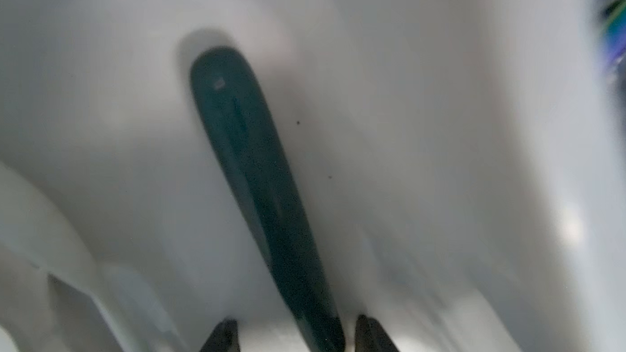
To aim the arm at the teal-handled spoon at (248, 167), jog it 0.5 inches to the left and 2.0 inches up.
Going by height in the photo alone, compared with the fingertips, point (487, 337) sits lower.
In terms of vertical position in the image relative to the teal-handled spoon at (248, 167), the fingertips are further down.
